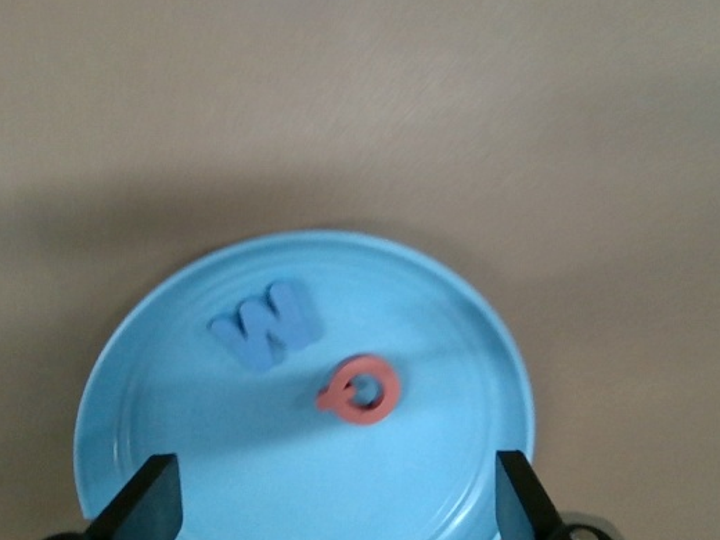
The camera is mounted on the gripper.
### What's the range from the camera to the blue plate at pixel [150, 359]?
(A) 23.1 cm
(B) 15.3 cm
(A) 23.1 cm

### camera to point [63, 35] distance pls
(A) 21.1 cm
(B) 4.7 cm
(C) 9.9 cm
(A) 21.1 cm

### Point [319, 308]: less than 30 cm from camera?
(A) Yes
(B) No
(A) Yes

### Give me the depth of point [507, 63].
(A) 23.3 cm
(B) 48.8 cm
(A) 23.3 cm

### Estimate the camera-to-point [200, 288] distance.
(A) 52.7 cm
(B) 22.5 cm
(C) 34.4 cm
(B) 22.5 cm

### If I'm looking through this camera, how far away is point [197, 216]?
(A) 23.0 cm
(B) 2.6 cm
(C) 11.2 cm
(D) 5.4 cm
(A) 23.0 cm

